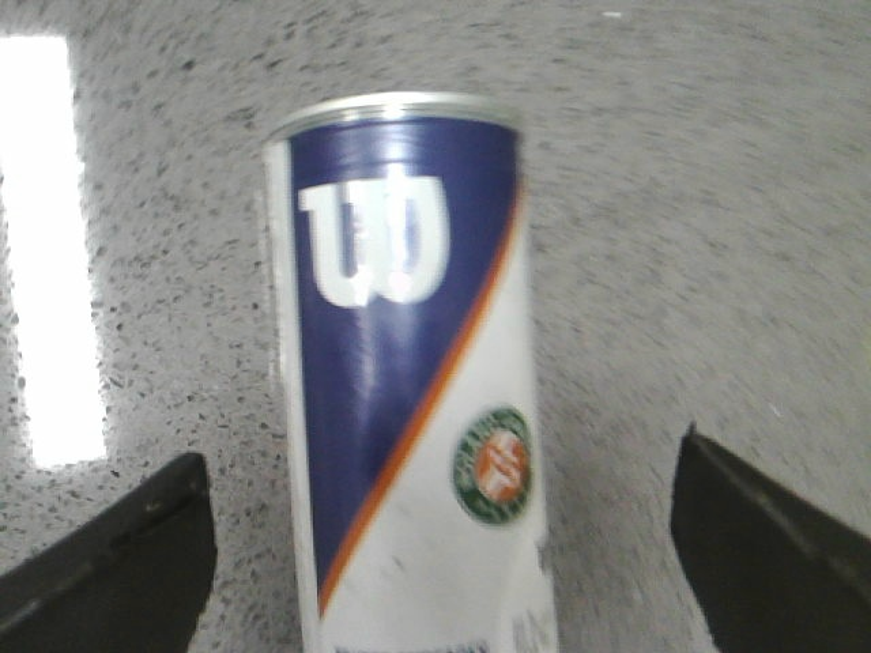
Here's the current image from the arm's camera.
Question: How far is the can near (398, 218) from my fingertips?
[A] 68 millimeters
[B] 195 millimeters
[C] 115 millimeters
[D] 40 millimeters
Answer: [A]

